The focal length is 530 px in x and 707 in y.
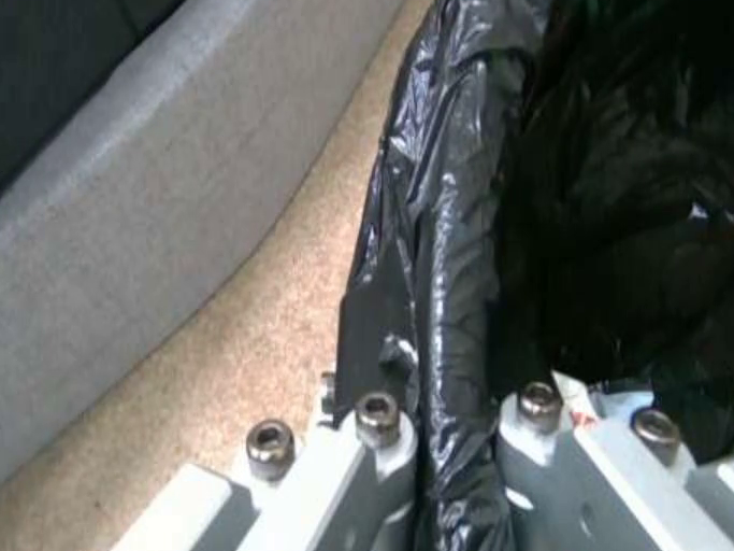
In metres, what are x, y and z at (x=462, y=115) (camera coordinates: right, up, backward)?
(0.024, 0.030, -0.133)

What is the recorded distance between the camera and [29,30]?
0.297 meters

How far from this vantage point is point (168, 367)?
1.565ft

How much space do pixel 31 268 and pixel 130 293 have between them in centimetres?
8.5

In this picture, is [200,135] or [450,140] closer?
[450,140]

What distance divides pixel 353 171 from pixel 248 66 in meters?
0.156

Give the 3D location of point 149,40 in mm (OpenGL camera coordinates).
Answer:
(-155, 126, -369)

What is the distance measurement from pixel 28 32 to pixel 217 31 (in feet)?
0.412

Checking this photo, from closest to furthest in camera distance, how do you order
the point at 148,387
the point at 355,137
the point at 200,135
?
1. the point at 200,135
2. the point at 148,387
3. the point at 355,137

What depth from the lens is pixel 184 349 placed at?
483 millimetres

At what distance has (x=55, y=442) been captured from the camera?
1.524ft

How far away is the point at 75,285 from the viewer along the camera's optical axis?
379 millimetres

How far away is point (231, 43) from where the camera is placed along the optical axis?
39.3cm

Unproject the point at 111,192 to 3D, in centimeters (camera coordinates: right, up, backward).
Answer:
(-18.0, 4.4, -36.1)

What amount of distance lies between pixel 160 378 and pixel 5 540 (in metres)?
0.164

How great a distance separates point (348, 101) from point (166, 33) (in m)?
0.245

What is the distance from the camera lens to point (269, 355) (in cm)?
46.4

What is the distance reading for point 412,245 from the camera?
5.20 inches

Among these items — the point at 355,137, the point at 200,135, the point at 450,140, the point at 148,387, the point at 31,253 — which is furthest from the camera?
the point at 355,137

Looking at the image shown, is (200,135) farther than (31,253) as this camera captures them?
Yes

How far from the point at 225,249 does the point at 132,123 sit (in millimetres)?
146

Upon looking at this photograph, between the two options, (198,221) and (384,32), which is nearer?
(198,221)

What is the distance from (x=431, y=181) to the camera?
133mm
